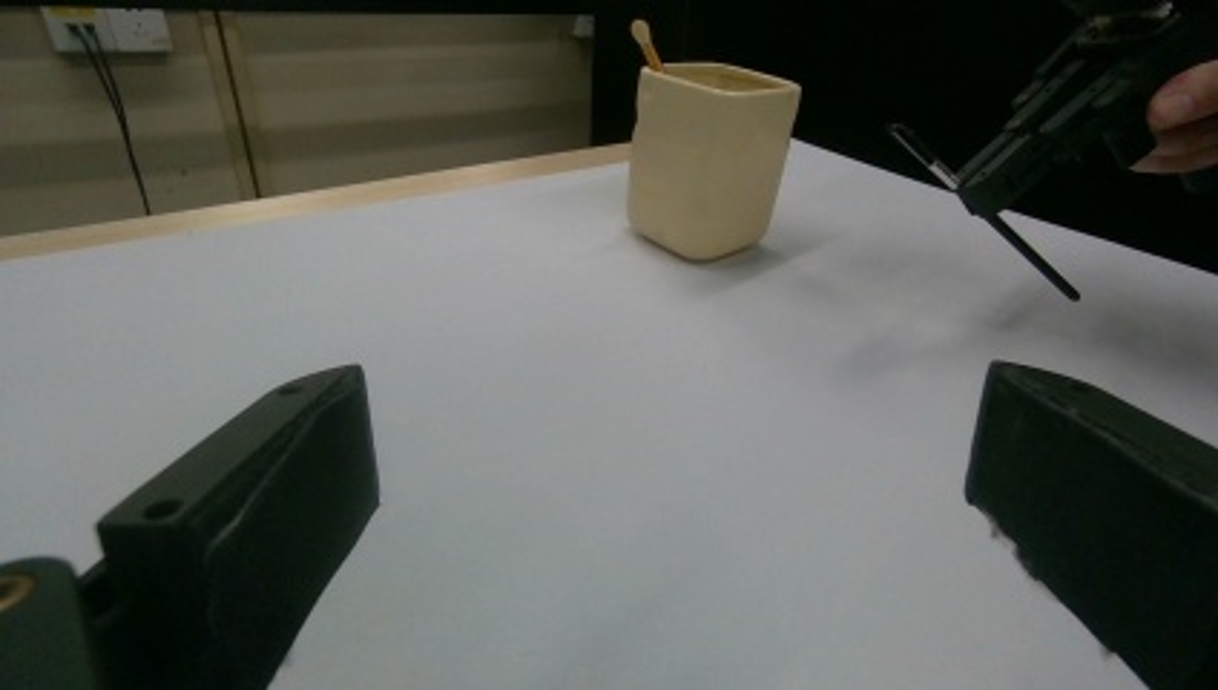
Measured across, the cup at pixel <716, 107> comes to 9.8 cm.
